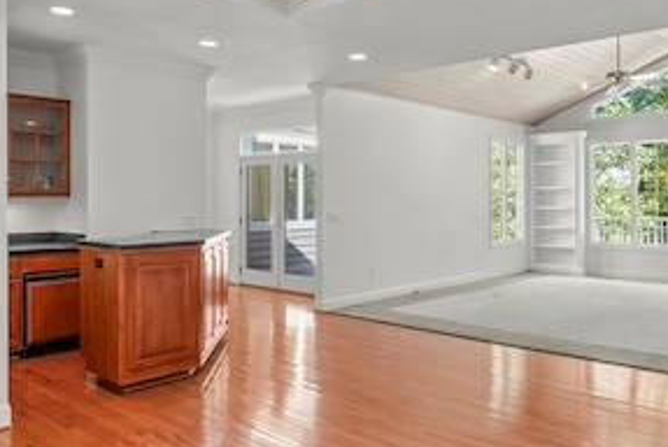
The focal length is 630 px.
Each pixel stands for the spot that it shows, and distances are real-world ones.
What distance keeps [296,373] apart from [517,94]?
20.5 ft

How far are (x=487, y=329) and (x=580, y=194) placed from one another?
17.4 ft

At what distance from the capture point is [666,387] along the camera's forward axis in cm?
442

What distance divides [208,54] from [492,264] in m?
6.22

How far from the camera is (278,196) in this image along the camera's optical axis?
9125mm

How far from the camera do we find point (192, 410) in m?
3.95

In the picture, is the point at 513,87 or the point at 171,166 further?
the point at 513,87

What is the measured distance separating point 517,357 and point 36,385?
3.75 m

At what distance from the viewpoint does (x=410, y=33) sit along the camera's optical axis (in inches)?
202

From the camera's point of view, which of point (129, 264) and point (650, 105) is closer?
point (129, 264)

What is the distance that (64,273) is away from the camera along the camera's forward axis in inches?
217

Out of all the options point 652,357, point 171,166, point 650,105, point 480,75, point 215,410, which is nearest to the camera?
point 215,410

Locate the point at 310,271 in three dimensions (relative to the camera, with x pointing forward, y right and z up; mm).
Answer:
(8952, -322, -667)

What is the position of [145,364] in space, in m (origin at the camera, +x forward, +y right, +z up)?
(4.37, -1.30, -0.96)

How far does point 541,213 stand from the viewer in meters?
11.2

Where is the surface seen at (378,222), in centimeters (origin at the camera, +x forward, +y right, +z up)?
(831, 60, 3)

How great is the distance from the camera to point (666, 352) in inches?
210

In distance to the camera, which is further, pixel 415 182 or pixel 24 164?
pixel 415 182

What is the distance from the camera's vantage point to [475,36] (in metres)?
5.20

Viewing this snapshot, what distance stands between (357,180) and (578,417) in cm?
466

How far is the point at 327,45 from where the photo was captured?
18.2 ft

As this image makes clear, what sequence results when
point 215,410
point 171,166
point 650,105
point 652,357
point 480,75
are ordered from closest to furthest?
1. point 215,410
2. point 652,357
3. point 171,166
4. point 480,75
5. point 650,105

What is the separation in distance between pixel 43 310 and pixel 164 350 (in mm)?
1549
